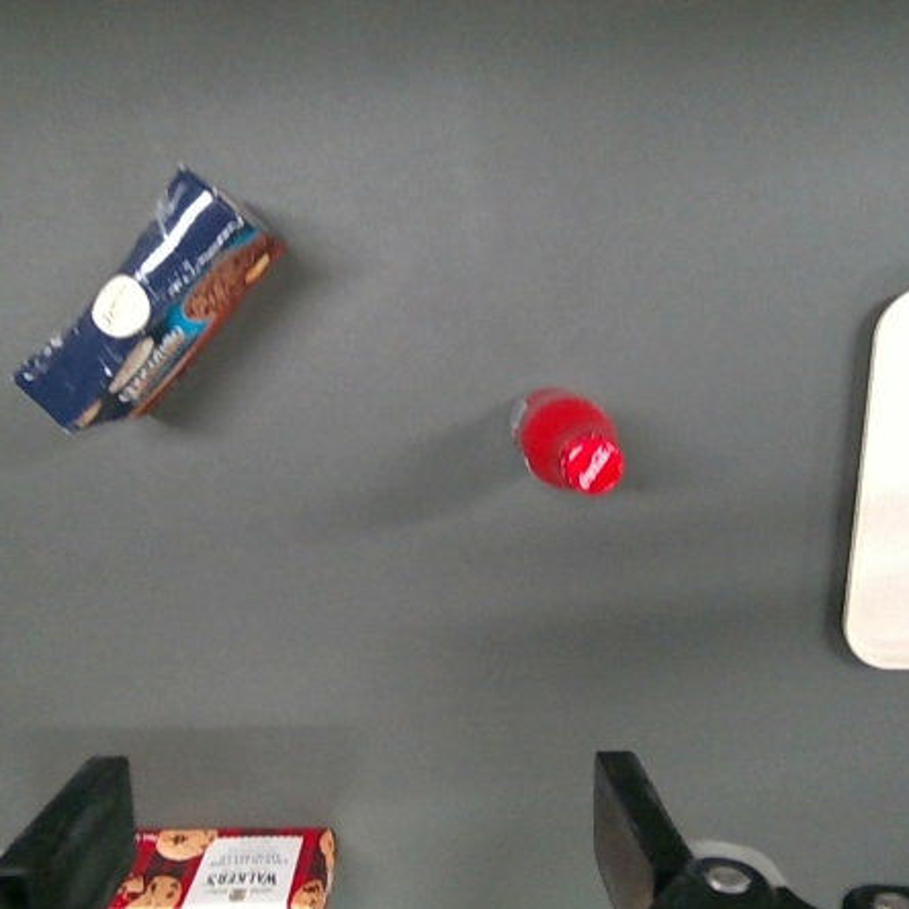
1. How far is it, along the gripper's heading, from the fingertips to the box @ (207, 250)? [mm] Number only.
295
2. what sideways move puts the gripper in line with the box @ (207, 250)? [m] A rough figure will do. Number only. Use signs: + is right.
-0.10
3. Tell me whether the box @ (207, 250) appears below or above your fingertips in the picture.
above
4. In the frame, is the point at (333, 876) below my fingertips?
yes
